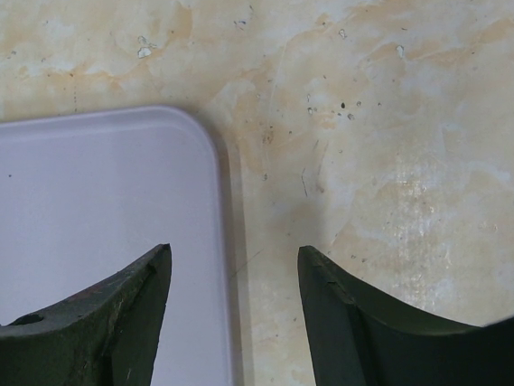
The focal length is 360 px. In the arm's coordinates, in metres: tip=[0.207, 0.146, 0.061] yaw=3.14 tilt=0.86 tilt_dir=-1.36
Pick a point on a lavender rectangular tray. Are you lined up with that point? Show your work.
Lavender rectangular tray: at (72, 194)
Where the gripper would land if lowered straight down: (257, 239)
Offset right in the image ≈ -0.115 m
Offset up in the image ≈ 0.024 m
Image right, in the arm's axes = (cos(yaw), sin(yaw)) = (cos(3.14), sin(3.14)) = (-1.000, 0.002)
Image up, in the arm's axes = (-sin(yaw), cos(yaw)) = (-0.002, -1.000)
Move = offset right · image right + offset up · image up = -0.115 · (-1.000, 0.002) + 0.024 · (-0.002, -1.000) = (0.115, -0.024) m
New position = tip + move = (0.207, 0.146) + (0.115, -0.024) = (0.322, 0.122) m
Length of the move = √(0.115² + (-0.024)²) = 0.117 m
Lined up (within 0.02 m)? 0.117 ≥ 0.02, so no
